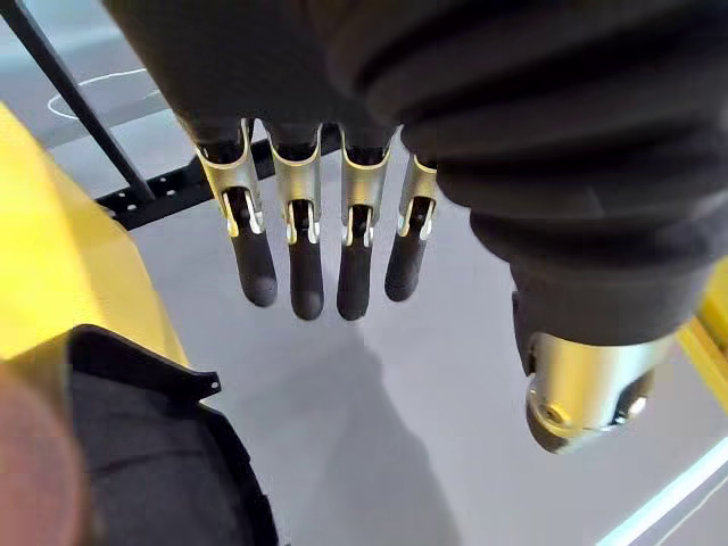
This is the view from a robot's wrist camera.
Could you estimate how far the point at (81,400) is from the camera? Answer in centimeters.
15.9 cm
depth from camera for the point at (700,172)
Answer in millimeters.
51 mm
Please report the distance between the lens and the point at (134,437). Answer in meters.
0.181 m
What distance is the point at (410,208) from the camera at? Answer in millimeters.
163 mm
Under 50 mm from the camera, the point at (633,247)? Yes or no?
no
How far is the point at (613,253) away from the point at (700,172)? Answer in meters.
0.029 m
